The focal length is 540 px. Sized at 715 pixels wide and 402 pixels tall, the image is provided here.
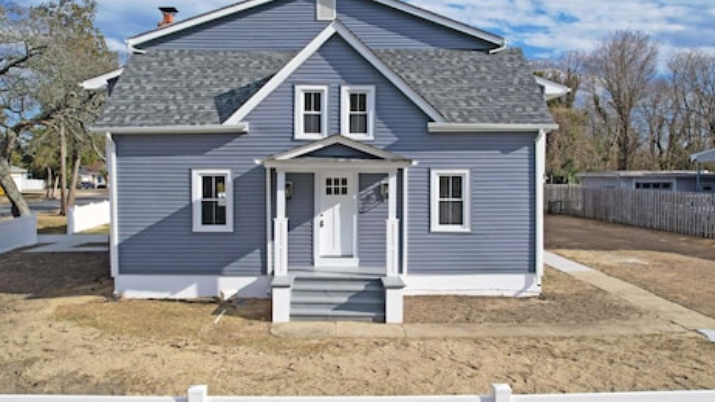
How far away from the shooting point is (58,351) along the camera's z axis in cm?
861

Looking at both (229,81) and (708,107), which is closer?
(229,81)

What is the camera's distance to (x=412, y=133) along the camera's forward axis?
12.3m

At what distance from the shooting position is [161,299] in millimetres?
12341

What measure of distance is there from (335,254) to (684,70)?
165 ft

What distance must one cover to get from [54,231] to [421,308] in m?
21.1

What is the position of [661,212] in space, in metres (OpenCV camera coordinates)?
(13.95, 0.52, 25.20)

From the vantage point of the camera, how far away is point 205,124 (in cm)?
1207

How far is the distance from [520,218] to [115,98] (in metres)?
9.81

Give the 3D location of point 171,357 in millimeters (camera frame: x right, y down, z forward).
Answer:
(-2841, 2386, 8305)

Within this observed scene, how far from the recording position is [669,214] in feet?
80.8

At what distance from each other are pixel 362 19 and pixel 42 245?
600 inches

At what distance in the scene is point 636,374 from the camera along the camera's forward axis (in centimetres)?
759

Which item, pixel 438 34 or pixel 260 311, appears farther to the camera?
pixel 438 34

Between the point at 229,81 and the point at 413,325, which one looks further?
the point at 229,81

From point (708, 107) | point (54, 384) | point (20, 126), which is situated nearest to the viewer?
point (54, 384)

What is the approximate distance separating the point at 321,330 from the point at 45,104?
2397 centimetres

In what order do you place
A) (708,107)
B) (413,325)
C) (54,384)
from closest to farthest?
(54,384) → (413,325) → (708,107)

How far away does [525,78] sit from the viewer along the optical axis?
13.5m

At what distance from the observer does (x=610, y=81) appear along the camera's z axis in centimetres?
4999

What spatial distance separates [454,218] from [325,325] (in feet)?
13.7

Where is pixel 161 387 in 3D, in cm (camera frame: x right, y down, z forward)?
(-257, 244, 716)

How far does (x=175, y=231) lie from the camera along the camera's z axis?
12348mm
